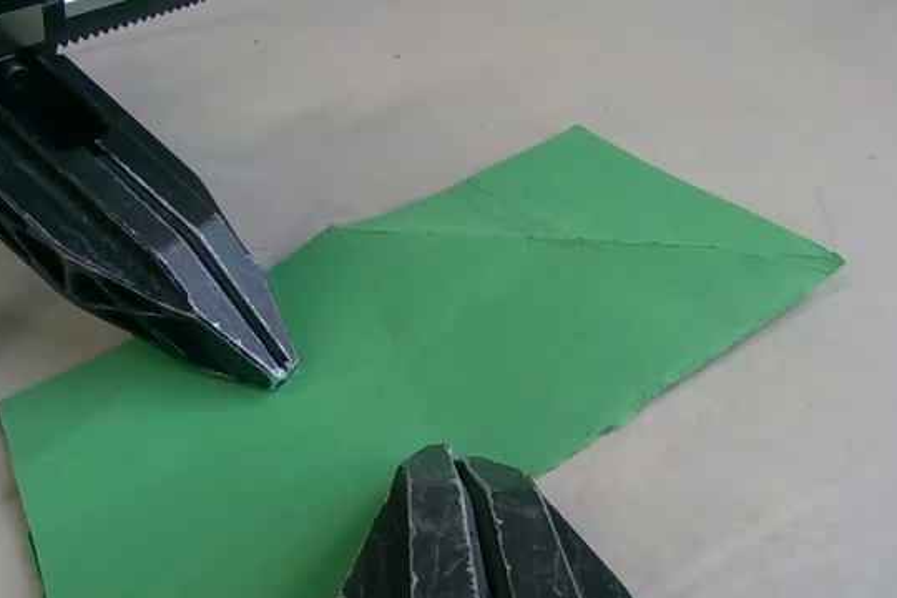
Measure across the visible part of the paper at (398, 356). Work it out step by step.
True size ≈ 15.2 cm
Opposite edges: (43, 585), (675, 179)
Apparent size = sqrt((675 - 43)^2 + (585 - 179)^2) = 751 px
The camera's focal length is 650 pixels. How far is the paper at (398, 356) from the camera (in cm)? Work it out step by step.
Depth = focal length * true size / apparent size = 650 * 15.2 / 751 = 13.2 cm
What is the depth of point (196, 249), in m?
0.115
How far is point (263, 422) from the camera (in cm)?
12.0
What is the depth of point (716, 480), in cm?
10.5
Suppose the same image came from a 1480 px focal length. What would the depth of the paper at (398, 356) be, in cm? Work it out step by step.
Depth = focal length * true size / apparent size = 1480 * 15.2 / 751 = 30.0 cm
